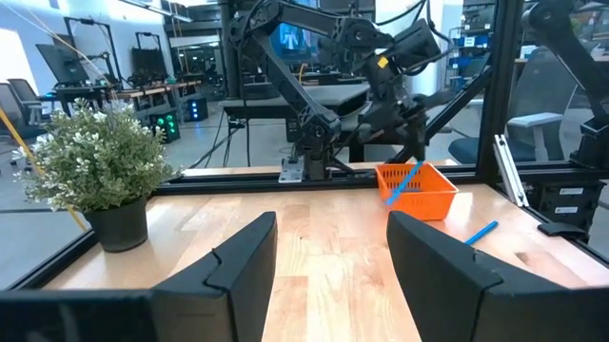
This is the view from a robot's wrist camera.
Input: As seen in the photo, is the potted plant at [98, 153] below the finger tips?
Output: no
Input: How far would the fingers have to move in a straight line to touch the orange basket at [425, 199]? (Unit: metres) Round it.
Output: about 0.43 metres
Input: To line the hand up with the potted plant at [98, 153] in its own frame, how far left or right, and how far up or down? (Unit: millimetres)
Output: left by 273 millimetres / down by 51 millimetres
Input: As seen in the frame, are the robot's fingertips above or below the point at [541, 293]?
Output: above
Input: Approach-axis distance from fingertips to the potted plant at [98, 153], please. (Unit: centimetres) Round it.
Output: about 27 centimetres
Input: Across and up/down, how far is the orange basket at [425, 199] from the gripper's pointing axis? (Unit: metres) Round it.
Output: right by 0.18 metres / down by 0.15 metres
